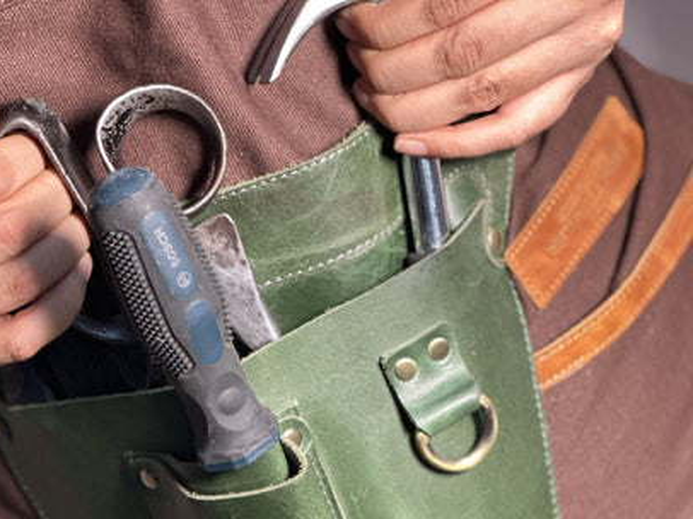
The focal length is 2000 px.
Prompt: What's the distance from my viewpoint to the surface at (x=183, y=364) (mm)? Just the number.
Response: 639

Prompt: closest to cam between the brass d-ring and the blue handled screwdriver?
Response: blue handled screwdriver

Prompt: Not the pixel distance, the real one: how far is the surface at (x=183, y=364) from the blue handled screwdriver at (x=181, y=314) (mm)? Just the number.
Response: 19

